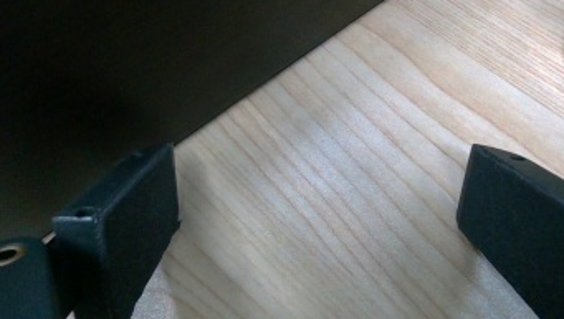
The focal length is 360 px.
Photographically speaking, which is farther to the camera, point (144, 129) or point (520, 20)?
point (520, 20)

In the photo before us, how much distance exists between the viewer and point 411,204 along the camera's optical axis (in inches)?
4.07

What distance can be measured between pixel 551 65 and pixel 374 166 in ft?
0.253

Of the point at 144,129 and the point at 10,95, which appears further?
the point at 144,129

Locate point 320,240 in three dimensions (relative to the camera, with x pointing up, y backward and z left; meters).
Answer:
(-0.022, -0.099, -0.010)

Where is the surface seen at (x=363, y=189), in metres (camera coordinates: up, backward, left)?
(-0.009, -0.106, -0.024)

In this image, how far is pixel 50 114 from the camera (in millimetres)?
72

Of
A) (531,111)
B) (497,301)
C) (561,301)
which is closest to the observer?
(561,301)

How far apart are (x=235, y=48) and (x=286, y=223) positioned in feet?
0.165

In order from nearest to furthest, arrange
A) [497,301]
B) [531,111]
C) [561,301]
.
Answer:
[561,301]
[497,301]
[531,111]

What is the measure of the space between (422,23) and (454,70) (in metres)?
0.024

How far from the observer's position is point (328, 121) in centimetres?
11.6

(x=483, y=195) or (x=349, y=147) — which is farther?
(x=349, y=147)

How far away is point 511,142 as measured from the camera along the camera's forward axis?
111 millimetres

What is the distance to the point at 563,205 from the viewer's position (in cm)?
6.0

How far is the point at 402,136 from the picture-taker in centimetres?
11.3

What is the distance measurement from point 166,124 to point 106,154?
0.018 m

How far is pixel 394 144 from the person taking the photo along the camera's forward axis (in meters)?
0.112

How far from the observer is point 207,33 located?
0.283ft

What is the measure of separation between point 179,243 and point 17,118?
1.95 inches

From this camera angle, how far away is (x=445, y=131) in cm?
11.3

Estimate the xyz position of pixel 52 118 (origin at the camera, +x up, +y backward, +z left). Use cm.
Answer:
(0.8, -7.2, 4.7)

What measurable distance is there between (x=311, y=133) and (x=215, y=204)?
0.037 m
